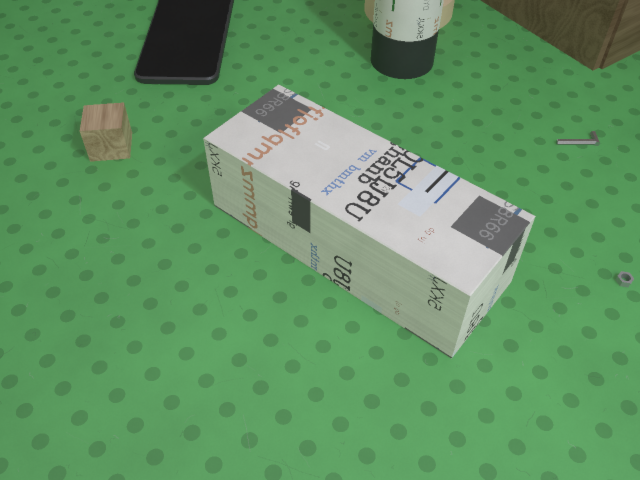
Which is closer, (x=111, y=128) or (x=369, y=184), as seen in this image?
(x=369, y=184)

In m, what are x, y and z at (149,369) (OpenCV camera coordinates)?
(-0.107, 0.081, 0.418)

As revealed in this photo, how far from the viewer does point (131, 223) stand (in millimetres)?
498

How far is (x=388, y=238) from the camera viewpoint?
0.398 metres

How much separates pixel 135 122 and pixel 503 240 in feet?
1.105

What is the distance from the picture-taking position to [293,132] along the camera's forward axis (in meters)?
0.461

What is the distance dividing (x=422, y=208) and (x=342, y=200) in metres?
0.050

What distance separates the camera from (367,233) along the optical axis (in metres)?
0.401

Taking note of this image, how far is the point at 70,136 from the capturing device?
56.1cm

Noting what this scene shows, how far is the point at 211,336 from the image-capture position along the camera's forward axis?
43.4cm

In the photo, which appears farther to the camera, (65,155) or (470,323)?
(65,155)

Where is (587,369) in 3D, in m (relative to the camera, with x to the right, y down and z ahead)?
(0.169, 0.082, 0.420)

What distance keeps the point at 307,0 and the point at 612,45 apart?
0.306 meters

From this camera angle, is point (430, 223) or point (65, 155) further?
point (65, 155)

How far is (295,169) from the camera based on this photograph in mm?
437

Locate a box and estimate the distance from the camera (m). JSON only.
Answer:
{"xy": [368, 215], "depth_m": 0.410}

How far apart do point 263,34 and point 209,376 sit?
1.250 ft

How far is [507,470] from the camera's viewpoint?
37.8cm
